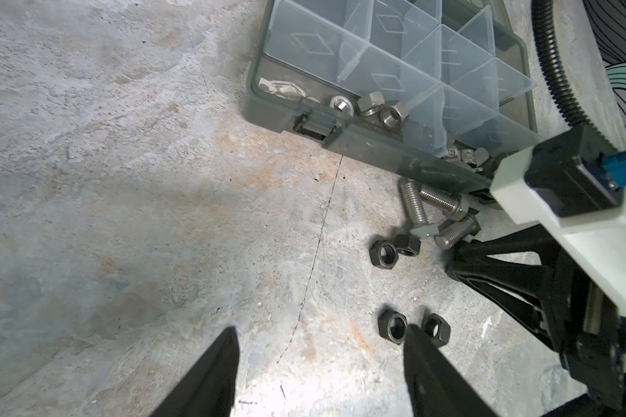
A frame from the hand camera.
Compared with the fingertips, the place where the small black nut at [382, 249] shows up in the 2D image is higher.
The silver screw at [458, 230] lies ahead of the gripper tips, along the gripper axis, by 148 millimeters.
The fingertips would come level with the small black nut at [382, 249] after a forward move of 121 millimeters.
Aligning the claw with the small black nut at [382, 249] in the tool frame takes 55 millimeters right and 65 millimeters down.
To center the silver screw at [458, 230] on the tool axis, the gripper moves 133 millimeters right and 68 millimeters down.
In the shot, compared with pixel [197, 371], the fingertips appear higher.
